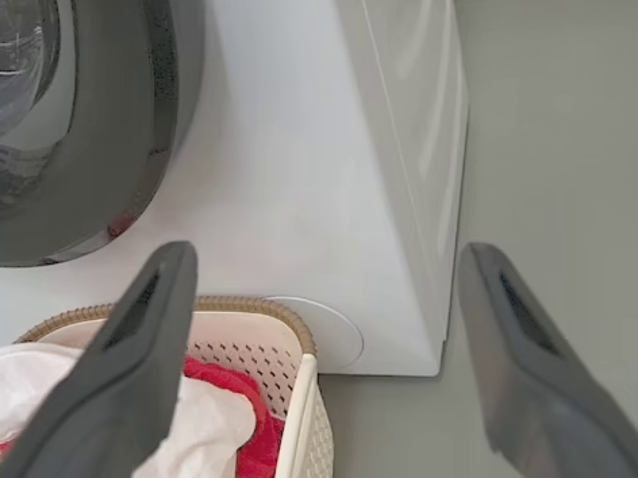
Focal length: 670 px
(1) Who is nearer to the camera, the point at 10,87 or the point at 303,114?
A) the point at 10,87
B) the point at 303,114
Solution: B
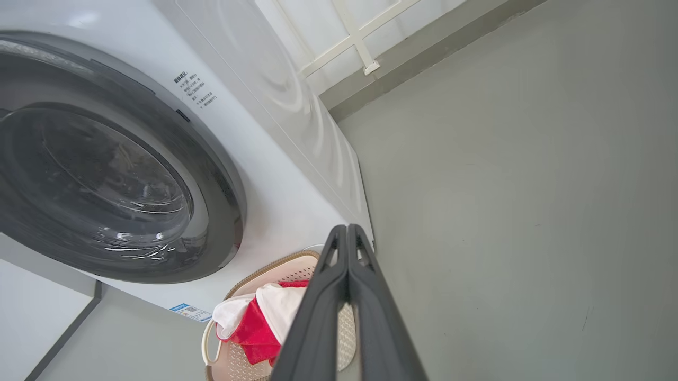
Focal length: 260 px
(2) Who is nearer to the camera, the point at 346,87 or the point at 571,293?
A) the point at 346,87
B) the point at 571,293
Solution: B
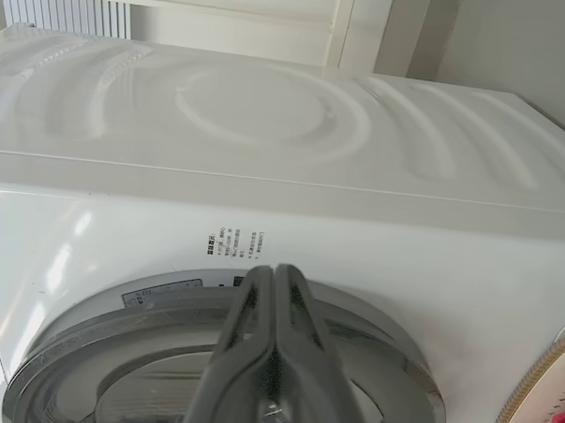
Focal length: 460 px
(3) Who is nearer to the camera, the point at 310,23 or the point at 90,416?
A) the point at 90,416
B) the point at 310,23
Solution: A
